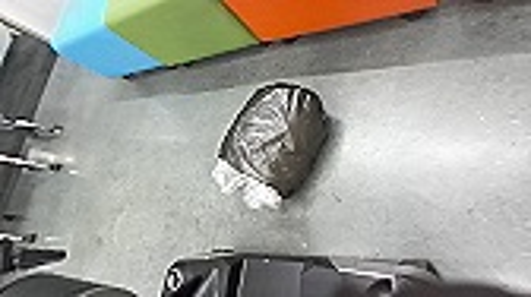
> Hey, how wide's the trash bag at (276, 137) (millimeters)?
About 274 mm.
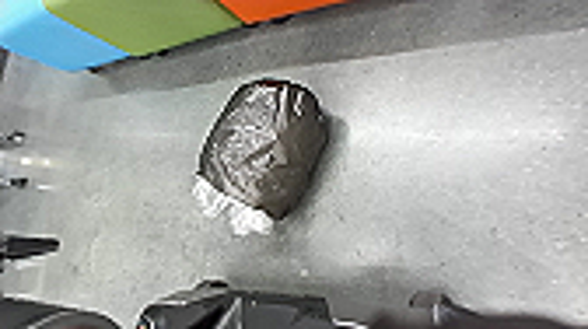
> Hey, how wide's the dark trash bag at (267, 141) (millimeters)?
About 252 mm.
